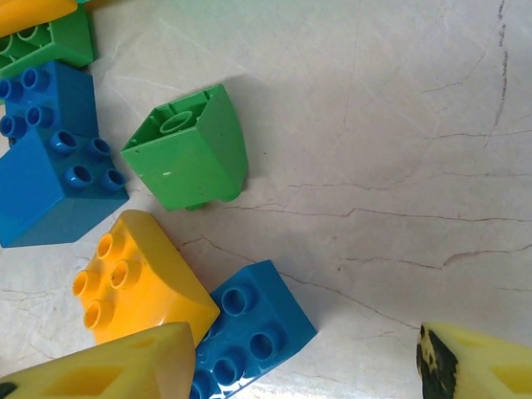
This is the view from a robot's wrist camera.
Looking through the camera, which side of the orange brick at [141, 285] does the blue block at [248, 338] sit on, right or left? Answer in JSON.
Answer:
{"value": "right"}
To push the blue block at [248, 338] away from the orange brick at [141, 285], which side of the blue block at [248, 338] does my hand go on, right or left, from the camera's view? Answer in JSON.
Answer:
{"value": "left"}
